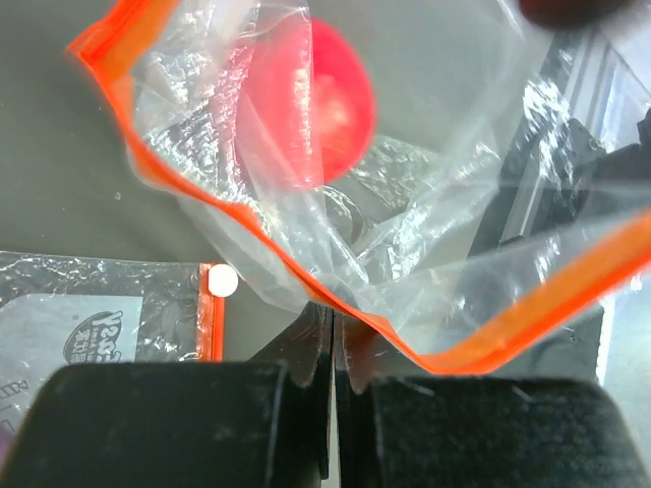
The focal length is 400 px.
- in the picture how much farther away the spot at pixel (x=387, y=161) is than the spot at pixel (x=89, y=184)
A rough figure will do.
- 113 mm
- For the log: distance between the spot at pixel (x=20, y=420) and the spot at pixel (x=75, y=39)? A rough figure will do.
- 174 mm
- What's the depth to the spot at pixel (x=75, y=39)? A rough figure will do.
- 193 mm
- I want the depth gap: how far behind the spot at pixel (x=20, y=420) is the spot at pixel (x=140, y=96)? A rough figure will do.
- 57 mm
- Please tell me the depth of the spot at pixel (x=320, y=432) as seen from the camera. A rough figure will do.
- 66 mm
